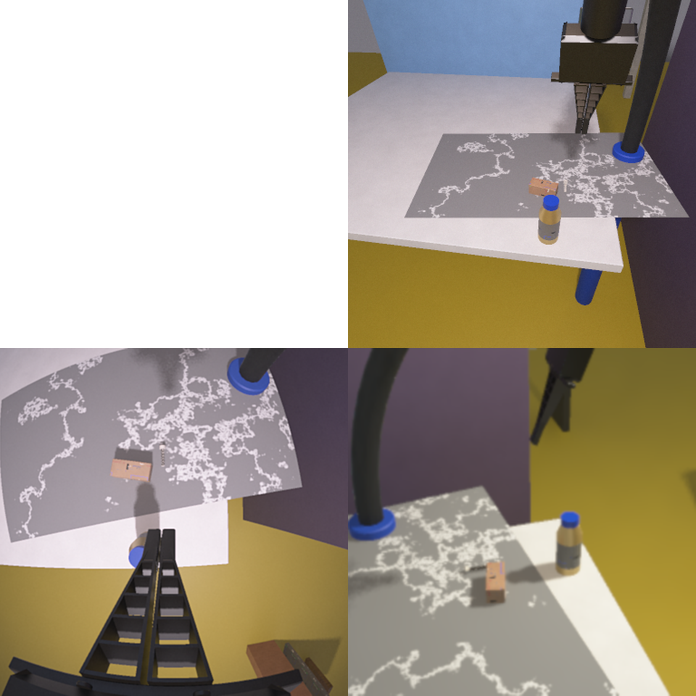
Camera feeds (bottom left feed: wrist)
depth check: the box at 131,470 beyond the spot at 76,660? no
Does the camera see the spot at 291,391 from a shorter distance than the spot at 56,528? no
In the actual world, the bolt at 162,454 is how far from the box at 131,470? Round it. approximately 0.06 m
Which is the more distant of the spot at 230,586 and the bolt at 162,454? the spot at 230,586
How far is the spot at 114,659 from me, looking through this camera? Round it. approximately 0.07 m
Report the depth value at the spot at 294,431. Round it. approximately 0.61 m
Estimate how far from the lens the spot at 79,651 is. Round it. approximately 1.40 m
